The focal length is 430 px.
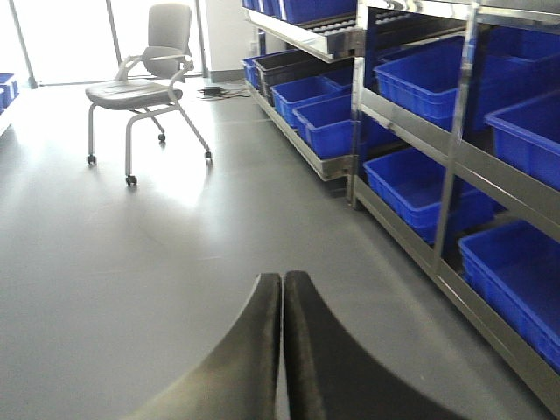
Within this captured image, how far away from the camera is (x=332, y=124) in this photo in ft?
6.333

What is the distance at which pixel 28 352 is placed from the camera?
131.2cm

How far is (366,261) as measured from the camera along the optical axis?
1.660 meters

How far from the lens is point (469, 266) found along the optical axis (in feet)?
4.030

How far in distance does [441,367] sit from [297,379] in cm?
130.2

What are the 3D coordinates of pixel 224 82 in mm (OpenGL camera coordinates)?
(-545, 1136, -4347)

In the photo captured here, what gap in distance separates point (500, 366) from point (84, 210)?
1832 mm

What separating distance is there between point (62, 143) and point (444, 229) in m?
2.573

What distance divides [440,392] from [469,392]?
0.074 metres

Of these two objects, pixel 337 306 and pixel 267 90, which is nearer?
pixel 337 306

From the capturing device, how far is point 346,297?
1.482 metres

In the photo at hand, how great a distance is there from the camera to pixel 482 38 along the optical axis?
1.075 m

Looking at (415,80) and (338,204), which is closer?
(415,80)

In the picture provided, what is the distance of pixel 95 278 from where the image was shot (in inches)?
63.82

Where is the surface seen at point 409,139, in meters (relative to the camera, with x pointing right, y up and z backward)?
(0.432, 0.186, -1.430)

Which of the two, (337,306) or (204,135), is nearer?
(337,306)

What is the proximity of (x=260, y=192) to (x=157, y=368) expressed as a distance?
1117 mm

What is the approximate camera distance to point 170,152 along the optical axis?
272.4cm

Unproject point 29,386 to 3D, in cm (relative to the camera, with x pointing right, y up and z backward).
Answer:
(-68.6, -52.5, -119.9)

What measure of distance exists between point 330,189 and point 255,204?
1.310ft

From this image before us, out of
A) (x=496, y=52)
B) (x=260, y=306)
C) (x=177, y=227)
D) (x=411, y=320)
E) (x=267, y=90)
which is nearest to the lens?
(x=260, y=306)

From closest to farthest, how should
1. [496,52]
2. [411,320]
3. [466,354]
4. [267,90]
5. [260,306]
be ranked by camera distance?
[260,306], [466,354], [411,320], [496,52], [267,90]

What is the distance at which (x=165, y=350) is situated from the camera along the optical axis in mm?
1302
